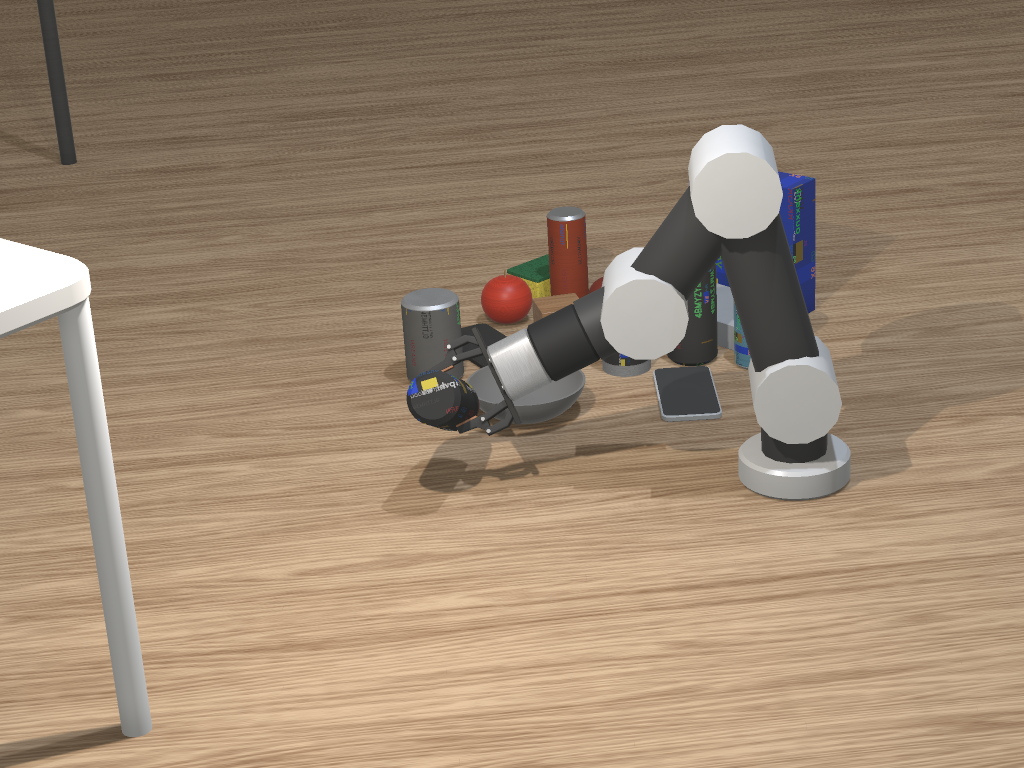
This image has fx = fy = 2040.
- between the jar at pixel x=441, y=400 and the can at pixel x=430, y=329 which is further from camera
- The can.
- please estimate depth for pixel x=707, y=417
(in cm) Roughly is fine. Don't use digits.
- Two hundred forty-six centimetres.
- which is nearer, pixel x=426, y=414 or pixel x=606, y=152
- Pixel x=426, y=414.
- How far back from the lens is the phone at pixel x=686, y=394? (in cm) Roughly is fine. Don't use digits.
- Two hundred fifty-one centimetres.
